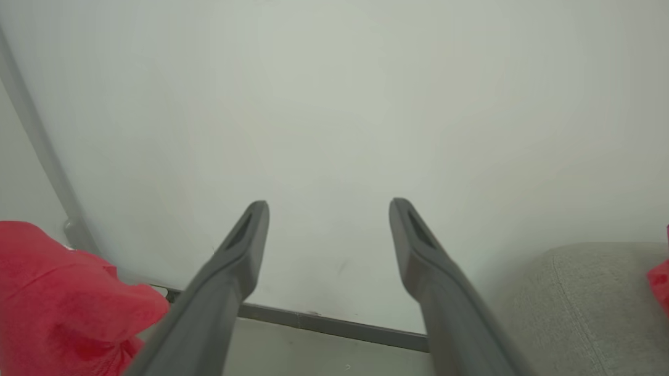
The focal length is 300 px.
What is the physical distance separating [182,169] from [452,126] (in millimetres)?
450

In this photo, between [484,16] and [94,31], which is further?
[94,31]

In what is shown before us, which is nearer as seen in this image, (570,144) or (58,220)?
(570,144)

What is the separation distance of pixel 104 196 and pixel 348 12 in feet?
2.00

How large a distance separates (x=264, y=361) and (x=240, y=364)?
48mm

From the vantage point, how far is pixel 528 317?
0.34 meters

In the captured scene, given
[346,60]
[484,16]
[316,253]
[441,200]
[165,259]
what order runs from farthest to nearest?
[165,259], [316,253], [441,200], [346,60], [484,16]

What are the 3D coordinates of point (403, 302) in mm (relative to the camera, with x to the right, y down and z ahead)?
(125, 209, 559)

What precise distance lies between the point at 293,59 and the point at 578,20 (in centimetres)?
31.8

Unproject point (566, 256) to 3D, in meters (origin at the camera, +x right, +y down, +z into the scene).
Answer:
(0.264, 0.078, 0.358)

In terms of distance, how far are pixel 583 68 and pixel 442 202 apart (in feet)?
0.71

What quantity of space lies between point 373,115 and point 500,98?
0.15 meters

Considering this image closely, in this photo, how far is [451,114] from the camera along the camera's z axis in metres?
0.40

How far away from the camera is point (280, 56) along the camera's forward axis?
41.2cm

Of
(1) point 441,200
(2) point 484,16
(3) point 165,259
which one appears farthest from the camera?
(3) point 165,259

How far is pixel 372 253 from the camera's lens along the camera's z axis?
0.52m

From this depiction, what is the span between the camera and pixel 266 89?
437mm

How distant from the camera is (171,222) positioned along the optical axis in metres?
0.61

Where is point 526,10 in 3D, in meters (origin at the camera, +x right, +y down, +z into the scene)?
(0.202, -0.187, 0.334)

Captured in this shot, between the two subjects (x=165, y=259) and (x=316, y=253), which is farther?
(x=165, y=259)

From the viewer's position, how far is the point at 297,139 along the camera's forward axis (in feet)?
1.51

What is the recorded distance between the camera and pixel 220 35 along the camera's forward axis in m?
0.42

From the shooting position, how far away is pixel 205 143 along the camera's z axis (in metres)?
0.50
